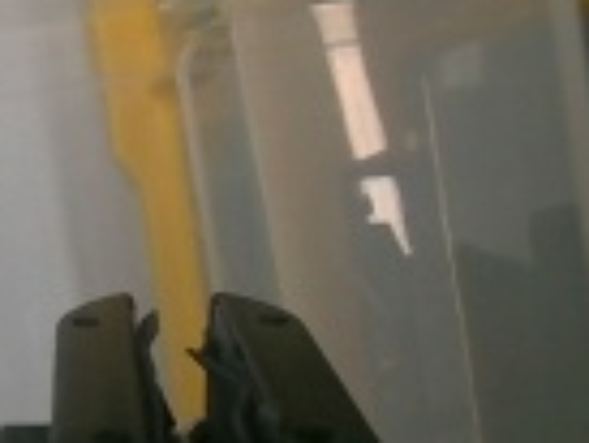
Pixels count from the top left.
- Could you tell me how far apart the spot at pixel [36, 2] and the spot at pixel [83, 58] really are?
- about 1.9 centimeters
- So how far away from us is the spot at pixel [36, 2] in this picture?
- about 24.3 centimeters
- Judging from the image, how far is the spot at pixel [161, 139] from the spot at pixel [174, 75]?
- about 1.6 centimeters
